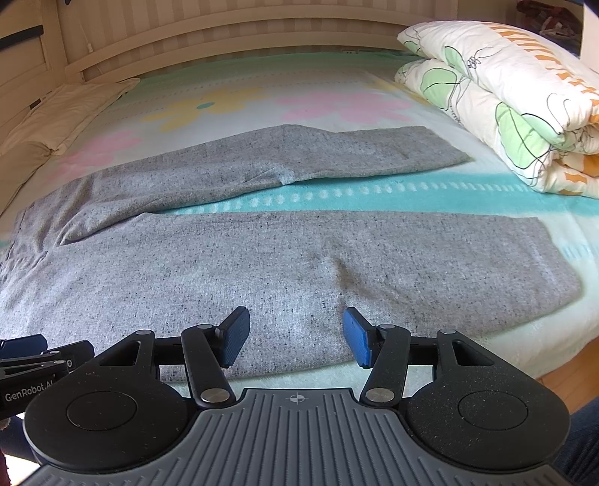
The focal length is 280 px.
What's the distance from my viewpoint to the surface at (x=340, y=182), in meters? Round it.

about 0.33 m

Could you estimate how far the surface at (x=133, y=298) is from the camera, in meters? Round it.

about 0.23 m

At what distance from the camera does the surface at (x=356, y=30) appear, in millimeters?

about 926 mm

